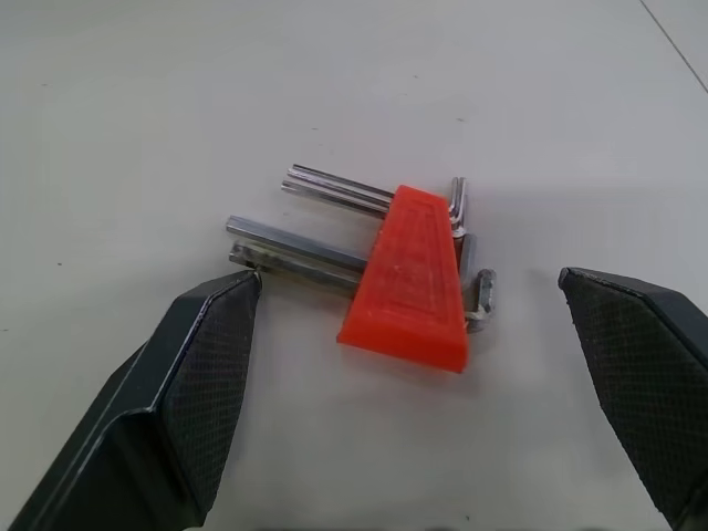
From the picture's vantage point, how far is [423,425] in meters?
0.09

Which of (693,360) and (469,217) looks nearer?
(693,360)

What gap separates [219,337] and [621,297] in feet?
0.23

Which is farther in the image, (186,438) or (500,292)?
(500,292)

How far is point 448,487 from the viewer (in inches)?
3.44

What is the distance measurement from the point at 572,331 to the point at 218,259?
88 mm

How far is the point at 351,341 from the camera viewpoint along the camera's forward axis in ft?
0.29

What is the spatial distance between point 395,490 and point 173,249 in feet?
0.24

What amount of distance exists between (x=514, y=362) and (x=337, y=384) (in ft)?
0.14

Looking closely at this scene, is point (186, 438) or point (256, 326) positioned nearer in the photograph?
point (186, 438)

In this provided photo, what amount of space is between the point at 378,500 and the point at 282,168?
0.275 feet

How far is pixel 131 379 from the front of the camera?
61mm

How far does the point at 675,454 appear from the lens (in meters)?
0.07

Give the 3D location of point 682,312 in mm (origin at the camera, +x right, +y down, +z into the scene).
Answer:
(52, 8, 68)

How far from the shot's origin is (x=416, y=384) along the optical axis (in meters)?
0.10

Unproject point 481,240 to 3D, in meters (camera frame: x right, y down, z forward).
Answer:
(0.036, -0.006, 0.118)

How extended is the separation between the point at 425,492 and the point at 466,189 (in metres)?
0.08

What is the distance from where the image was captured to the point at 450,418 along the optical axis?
95 mm

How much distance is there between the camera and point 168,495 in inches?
2.49

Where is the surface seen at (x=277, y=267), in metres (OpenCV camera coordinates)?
(-0.017, 0.001, 0.105)

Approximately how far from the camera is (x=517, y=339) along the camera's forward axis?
0.342 ft
